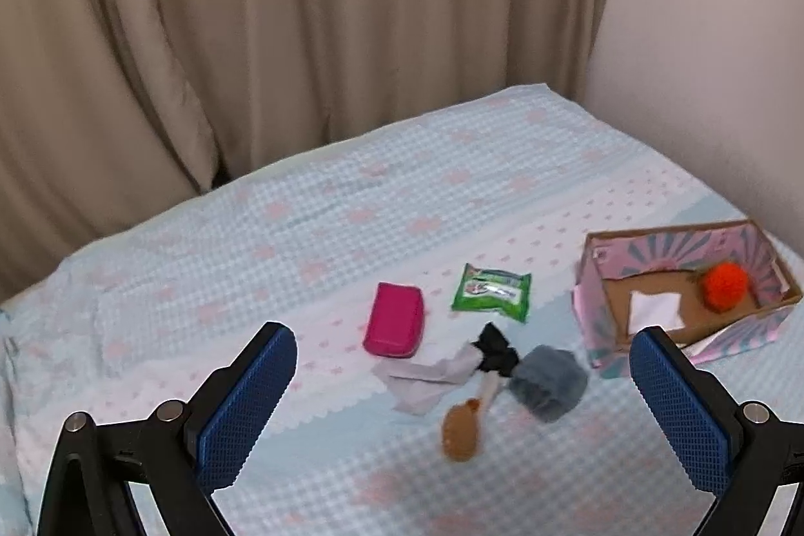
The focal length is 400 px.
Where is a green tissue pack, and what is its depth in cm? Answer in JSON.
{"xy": [492, 292], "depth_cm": 52.0}
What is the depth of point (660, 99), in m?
0.861
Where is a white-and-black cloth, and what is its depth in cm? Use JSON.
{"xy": [449, 368], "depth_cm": 46.8}
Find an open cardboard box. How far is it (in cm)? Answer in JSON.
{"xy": [619, 336], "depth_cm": 40.6}
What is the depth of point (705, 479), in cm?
6.0
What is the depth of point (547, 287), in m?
0.565
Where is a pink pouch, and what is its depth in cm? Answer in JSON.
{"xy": [395, 320], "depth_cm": 49.5}
